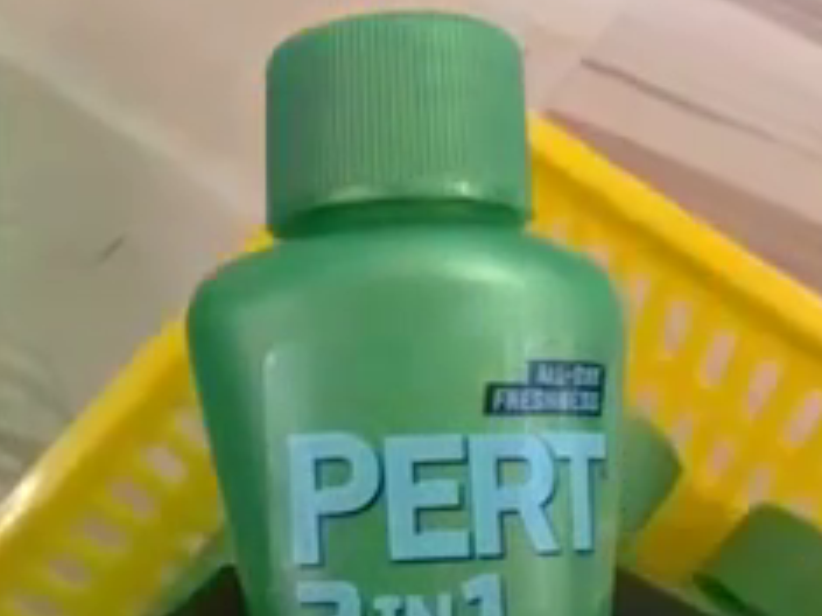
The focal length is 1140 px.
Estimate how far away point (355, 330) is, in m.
0.082
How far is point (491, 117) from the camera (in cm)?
8.9
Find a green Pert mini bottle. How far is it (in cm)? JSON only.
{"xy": [407, 341], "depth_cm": 8.1}
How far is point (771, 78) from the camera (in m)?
0.222
